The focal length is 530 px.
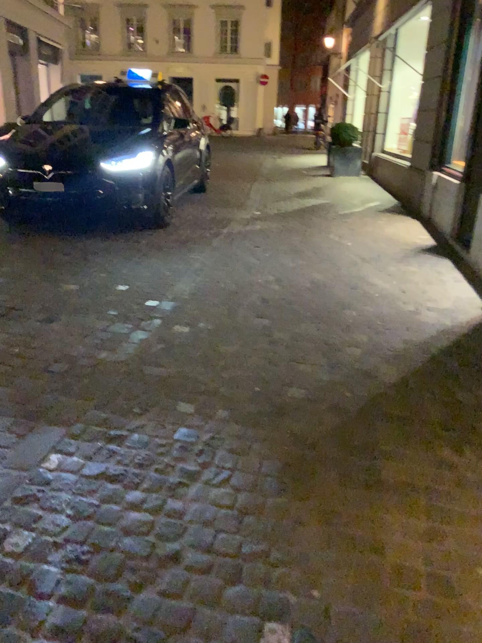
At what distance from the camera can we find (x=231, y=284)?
4398 mm

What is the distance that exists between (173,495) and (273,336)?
1589 mm

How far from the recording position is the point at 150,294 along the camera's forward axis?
4066 millimetres

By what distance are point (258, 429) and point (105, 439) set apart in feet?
2.23

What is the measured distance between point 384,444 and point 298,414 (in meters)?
0.43

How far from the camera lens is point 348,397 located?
2736 millimetres

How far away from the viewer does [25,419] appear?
2.44 m

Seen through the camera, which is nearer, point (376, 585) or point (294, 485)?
point (376, 585)

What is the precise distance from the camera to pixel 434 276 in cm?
473

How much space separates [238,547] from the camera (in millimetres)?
1776

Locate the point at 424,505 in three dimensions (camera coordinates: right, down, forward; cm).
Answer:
(69, 71, 198)

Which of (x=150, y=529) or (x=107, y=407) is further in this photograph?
(x=107, y=407)

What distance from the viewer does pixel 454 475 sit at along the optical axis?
2148mm

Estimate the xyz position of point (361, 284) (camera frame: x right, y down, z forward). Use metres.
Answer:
(1.03, -0.26, 4.49)

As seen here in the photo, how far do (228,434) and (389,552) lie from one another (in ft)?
2.86

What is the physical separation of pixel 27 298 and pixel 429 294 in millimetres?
3096

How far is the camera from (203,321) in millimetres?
3609

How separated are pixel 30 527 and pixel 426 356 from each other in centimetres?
234

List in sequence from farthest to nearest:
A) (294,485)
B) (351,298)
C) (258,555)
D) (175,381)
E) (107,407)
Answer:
(351,298) > (175,381) > (107,407) > (294,485) > (258,555)

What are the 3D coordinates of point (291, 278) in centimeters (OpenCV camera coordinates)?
(44, -31, 459)

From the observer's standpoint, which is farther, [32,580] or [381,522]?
[381,522]

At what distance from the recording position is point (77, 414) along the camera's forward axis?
2.49 metres

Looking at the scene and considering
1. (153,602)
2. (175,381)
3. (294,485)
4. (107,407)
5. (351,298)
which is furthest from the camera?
(351,298)
